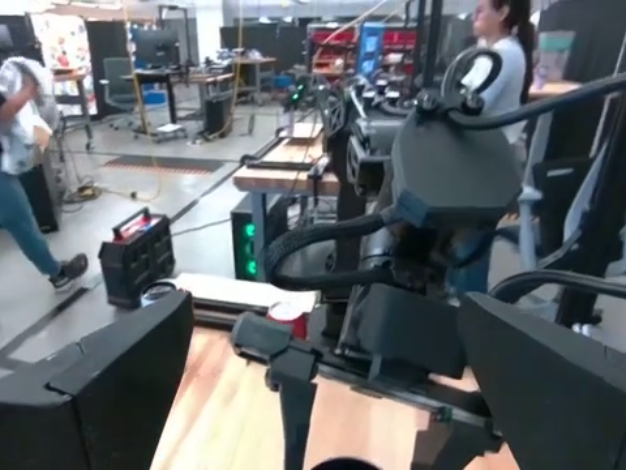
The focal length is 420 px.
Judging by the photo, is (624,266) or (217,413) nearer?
(217,413)

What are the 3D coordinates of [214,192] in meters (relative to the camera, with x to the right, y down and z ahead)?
(-0.966, -0.414, 4.103)

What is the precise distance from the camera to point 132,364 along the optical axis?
0.07 metres

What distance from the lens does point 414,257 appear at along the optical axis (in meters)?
0.25

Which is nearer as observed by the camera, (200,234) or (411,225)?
(411,225)

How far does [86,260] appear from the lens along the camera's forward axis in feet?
9.11

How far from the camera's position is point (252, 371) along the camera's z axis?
2.335 feet

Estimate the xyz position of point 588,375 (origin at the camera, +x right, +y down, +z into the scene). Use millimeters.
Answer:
(43, 22, 68)

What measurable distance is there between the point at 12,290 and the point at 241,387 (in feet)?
8.15

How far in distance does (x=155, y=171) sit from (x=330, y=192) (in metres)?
3.47

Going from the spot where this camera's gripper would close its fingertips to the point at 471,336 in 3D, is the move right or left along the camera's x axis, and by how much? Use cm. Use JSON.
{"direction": "right", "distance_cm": 3.3}

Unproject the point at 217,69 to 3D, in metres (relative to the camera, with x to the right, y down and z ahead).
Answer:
(-1.202, -2.063, 5.237)

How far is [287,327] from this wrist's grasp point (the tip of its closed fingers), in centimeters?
14.0

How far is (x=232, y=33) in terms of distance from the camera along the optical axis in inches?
203.83

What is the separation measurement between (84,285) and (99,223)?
3.087 feet

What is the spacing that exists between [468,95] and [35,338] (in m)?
2.45

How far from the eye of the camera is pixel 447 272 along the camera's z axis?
260 mm

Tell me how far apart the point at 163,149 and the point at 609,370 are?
222.86 inches

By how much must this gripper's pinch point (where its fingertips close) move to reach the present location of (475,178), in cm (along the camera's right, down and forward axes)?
(7.2, -4.7, 9.5)

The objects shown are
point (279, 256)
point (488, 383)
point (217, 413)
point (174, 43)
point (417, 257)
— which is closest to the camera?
point (488, 383)

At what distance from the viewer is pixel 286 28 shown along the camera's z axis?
516.2cm

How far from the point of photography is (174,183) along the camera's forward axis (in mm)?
4233

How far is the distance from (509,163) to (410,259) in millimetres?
76

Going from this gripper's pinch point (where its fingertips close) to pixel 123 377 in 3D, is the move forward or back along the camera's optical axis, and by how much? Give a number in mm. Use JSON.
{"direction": "back", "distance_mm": 39}

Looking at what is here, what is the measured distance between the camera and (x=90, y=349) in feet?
0.23

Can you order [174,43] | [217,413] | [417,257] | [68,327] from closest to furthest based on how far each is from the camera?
[417,257] → [217,413] → [68,327] → [174,43]
